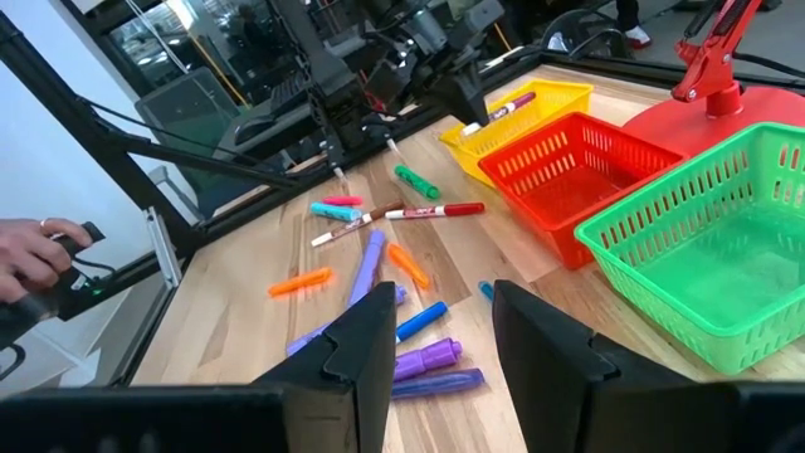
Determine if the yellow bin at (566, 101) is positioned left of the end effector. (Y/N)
N
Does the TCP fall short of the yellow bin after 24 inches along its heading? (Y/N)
N
